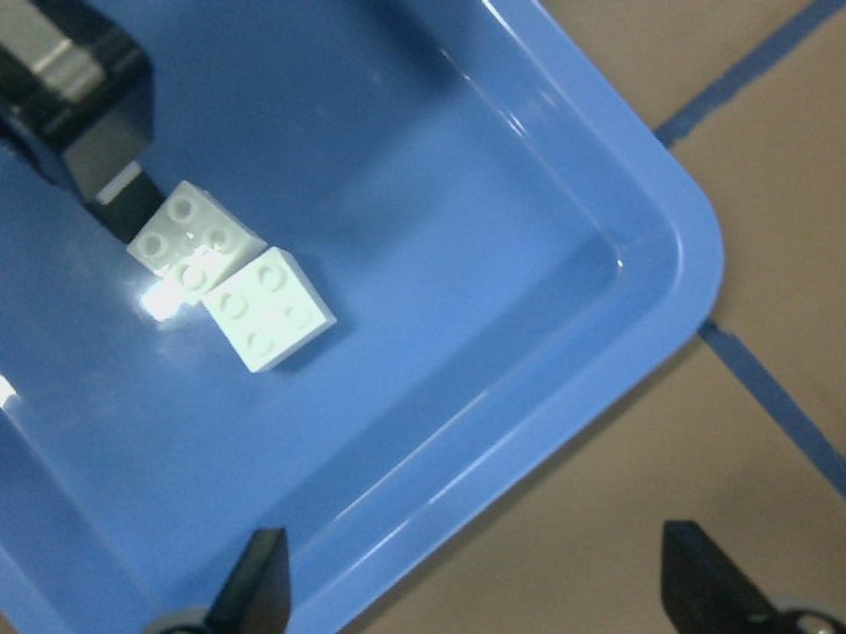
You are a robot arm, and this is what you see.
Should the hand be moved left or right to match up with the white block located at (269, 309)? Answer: For the white block located at (269, 309), it's left.
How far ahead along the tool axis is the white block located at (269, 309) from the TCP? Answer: That'd be 5.5 cm.
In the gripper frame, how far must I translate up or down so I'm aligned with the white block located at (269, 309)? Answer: 5.4 cm up relative to the gripper axis.
